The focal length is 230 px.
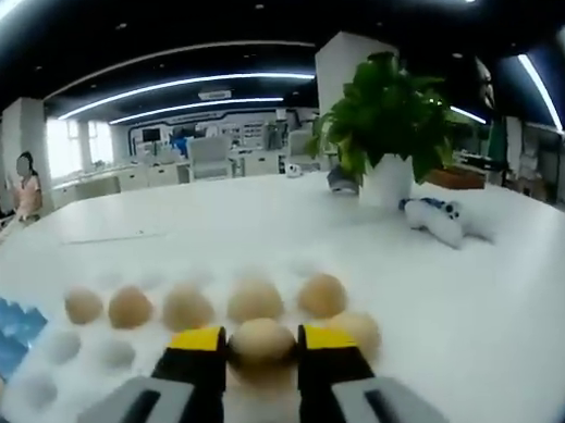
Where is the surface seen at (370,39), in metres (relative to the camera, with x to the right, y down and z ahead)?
(1.389, -2.579, 2.522)

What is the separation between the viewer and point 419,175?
40.7 cm

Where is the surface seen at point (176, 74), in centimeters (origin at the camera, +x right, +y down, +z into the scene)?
(-211.2, -289.5, 375.1)

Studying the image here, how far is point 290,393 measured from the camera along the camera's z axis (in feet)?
0.316

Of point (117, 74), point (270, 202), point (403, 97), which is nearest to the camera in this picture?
point (403, 97)

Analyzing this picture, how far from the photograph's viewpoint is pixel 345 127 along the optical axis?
16.33 inches

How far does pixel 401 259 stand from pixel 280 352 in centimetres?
25.3

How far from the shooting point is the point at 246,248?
33.5 centimetres

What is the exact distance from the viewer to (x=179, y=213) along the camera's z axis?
0.515 metres

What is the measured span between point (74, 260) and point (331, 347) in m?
0.441

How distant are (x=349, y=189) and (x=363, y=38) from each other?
328.3 cm

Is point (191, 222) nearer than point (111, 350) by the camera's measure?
No

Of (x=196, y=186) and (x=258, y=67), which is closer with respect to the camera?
(x=196, y=186)

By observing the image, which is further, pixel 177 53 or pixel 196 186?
pixel 177 53

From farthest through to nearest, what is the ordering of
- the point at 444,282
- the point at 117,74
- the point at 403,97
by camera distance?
1. the point at 117,74
2. the point at 403,97
3. the point at 444,282

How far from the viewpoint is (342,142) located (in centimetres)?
44.6

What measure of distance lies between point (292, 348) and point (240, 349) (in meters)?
0.025

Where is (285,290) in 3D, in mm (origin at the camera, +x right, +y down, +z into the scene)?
(3, 66, 182)

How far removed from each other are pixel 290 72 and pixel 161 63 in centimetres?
274.1

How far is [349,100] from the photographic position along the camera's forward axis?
1.460 feet

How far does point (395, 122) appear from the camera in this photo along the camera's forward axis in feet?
1.230

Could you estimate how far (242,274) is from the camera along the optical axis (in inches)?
8.45

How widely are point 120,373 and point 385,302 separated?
0.237 metres
